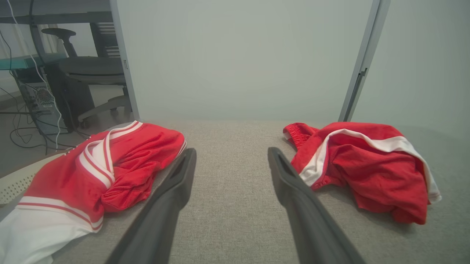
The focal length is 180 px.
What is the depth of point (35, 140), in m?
1.14
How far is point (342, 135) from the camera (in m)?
0.26
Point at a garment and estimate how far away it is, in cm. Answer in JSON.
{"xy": [360, 155], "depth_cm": 23.0}
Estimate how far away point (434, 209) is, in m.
0.25
